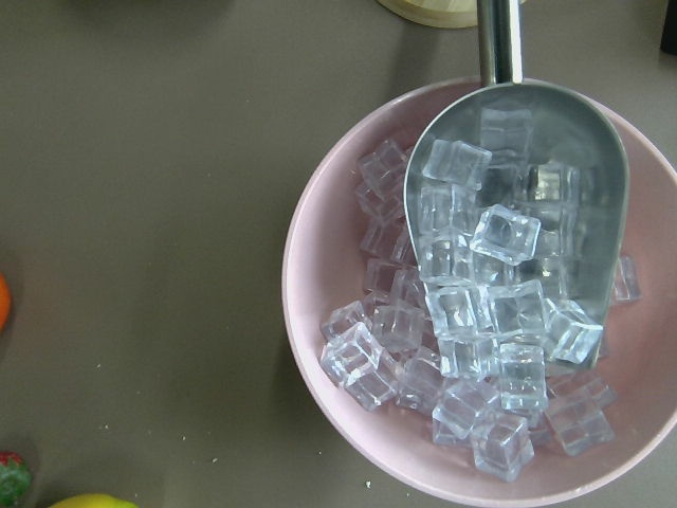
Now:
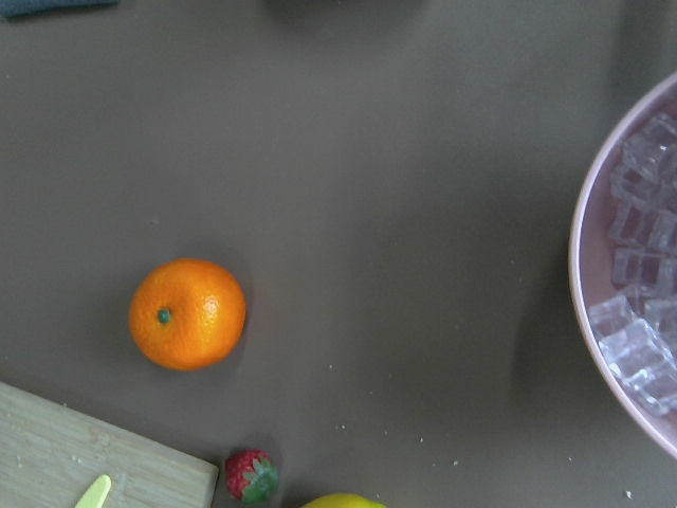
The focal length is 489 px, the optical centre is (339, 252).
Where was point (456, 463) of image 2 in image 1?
[215, 460]
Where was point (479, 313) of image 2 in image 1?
[250, 315]
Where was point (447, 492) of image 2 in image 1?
[205, 489]
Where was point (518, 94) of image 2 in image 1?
[302, 110]
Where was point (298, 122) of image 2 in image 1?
[87, 112]
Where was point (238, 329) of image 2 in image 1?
out of view
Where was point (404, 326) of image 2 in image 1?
[177, 325]
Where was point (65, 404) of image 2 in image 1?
out of view
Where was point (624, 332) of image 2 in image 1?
[345, 334]
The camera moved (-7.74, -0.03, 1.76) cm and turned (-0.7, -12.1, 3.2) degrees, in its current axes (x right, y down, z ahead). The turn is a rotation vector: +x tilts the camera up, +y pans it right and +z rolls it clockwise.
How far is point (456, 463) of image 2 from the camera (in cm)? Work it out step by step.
In image 1: (215, 460)
Lens distortion: small
With the camera's turn undone = (215, 460) rotated by (0.7, 12.1, -3.2) degrees = (332, 451)
Disparity in x = 332 - 456 = -124 px
Pixels from centre = 332 - 339 = -7 px
Depth = (focal length * move right - pixels from centre * move ahead) / disparity = (489 * (-7.74) - (-7) * 1.76) / (-124) = (-3784.86 - (-12.32)) / (-124) = -3772.54 / (-124) = 30.4 cm
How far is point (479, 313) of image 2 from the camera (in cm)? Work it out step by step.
In image 1: (250, 315)
Lens distortion: small
With the camera's turn undone = (250, 315) rotated by (0.7, 12.1, -3.2) degrees = (358, 310)
Disparity in x = 358 - 479 = -121 px
Pixels from centre = 358 - 339 = 19 px
Depth = (focal length * move right - pixels from centre * move ahead) / disparity = (489 * (-7.74) - 19 * 1.76) / (-121) = (-3784.86 - 33.44) / (-121) = -3818.3 / (-121) = 31.6 cm
